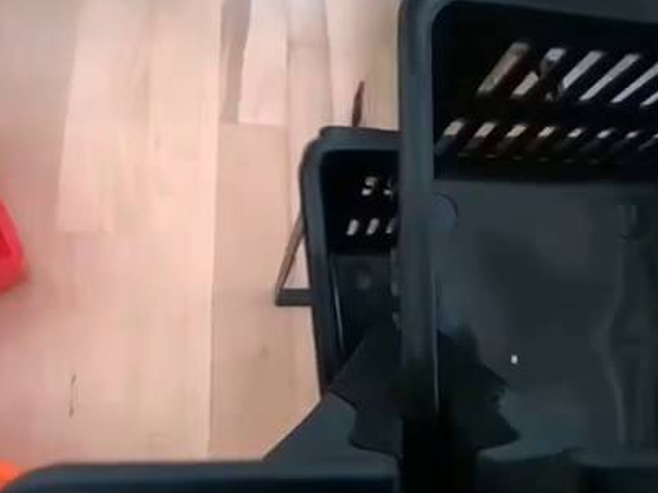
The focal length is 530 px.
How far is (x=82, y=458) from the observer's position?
0.922 ft

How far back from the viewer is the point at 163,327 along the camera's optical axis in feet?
1.033

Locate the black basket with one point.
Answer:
[354, 215]

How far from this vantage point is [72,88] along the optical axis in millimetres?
352

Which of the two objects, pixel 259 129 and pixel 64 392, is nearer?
pixel 64 392

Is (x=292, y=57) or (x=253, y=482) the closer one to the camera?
(x=253, y=482)

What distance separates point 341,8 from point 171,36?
5.11 inches

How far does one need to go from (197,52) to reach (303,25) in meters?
0.082

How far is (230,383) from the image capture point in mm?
311

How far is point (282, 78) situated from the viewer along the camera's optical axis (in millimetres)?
383

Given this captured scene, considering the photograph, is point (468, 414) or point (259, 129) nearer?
point (468, 414)

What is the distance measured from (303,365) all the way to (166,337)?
0.083 metres

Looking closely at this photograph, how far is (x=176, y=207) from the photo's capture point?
341 millimetres

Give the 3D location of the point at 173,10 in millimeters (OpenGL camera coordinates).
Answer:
(-110, 168, -385)

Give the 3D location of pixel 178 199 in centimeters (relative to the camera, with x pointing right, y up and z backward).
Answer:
(-9.6, 3.0, -34.2)

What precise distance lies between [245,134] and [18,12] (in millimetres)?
169

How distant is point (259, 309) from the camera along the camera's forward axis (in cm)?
33.1

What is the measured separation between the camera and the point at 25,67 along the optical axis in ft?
1.150
